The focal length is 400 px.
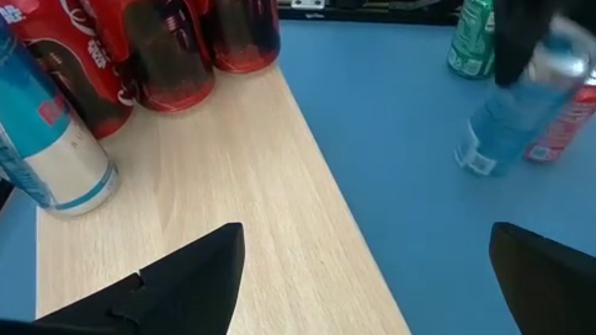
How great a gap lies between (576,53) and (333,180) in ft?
0.656

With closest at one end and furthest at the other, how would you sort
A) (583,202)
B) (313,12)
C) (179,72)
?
(179,72), (583,202), (313,12)

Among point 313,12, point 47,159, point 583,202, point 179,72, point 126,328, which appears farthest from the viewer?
point 313,12

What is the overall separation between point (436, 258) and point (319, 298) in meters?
0.234

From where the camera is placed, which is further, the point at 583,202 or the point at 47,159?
the point at 583,202

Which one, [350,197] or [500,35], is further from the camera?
[350,197]

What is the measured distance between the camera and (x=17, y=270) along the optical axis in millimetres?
422

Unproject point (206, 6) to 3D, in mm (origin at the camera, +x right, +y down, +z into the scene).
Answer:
(-64, -113, 286)

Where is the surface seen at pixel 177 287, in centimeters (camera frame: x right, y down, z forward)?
(-2.1, 2.1, 7.3)

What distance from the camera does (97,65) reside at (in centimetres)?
27.5

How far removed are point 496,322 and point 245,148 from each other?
301mm

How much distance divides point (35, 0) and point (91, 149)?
0.086 meters

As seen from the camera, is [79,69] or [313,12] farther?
[313,12]

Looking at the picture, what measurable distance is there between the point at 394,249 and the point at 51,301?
0.310 m

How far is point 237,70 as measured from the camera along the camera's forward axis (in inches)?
13.22

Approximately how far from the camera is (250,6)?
0.287 m

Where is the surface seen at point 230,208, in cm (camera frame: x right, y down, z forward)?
(-4.4, 2.7, 26.8)

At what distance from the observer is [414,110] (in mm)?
514

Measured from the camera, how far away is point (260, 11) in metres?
0.295

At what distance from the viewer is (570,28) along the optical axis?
0.854ft

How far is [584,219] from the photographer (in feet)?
1.359

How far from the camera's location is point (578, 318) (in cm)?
6.9

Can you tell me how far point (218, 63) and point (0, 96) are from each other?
0.164 m
